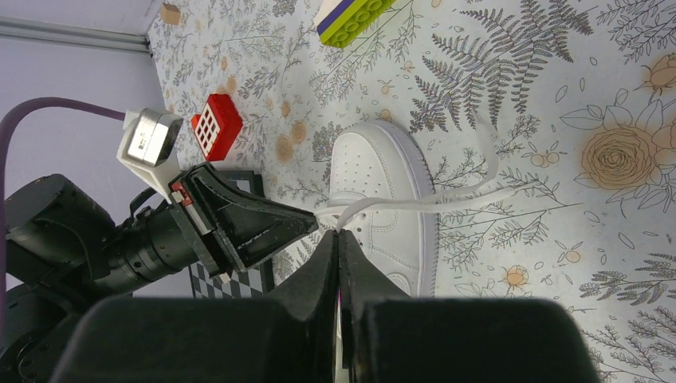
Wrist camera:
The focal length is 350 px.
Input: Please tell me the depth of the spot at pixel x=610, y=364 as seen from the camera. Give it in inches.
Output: 9.9
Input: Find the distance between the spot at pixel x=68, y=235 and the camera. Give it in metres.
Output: 0.256
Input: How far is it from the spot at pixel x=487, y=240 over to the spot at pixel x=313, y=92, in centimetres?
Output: 26.0
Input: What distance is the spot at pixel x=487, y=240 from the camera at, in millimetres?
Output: 301
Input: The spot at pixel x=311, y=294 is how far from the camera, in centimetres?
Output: 8.1
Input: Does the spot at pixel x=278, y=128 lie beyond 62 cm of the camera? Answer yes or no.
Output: No
